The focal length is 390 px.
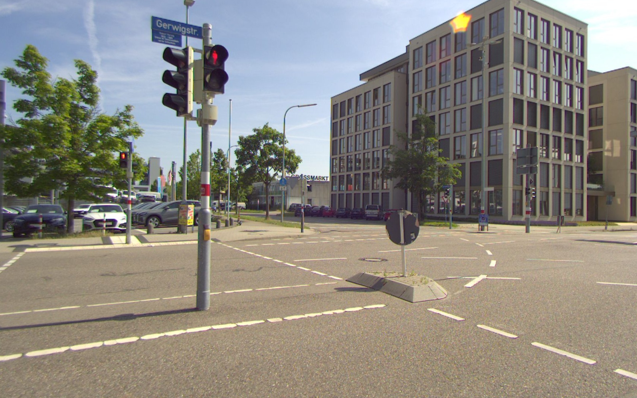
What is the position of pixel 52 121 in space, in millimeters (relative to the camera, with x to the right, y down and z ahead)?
(-9120, -2574, 13482)

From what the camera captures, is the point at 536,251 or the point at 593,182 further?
the point at 593,182

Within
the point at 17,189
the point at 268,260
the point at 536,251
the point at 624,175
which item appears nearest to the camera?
the point at 268,260

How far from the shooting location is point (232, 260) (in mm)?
9339

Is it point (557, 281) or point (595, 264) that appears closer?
point (557, 281)

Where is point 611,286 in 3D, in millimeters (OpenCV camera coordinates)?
(5200, 1489, 6974)

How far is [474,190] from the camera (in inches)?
1971

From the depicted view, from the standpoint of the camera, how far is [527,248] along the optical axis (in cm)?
1337

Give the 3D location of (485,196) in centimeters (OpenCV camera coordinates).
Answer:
(2064, -29, 4853)

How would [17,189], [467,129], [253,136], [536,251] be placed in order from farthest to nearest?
[467,129] > [253,136] > [17,189] > [536,251]

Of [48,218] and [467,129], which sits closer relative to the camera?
[48,218]

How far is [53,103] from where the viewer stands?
1403cm

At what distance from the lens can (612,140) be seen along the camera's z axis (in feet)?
202

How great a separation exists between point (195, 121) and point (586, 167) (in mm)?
72032

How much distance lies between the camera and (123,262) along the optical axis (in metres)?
9.10

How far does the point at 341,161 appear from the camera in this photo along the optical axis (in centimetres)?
7783

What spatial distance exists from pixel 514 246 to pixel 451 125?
1660 inches

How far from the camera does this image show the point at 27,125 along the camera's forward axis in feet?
46.2

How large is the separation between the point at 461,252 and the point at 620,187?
6484cm

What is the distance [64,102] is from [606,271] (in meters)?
17.1

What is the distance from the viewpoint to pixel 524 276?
780 cm

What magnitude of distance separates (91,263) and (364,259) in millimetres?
6355

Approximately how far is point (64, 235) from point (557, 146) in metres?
55.7
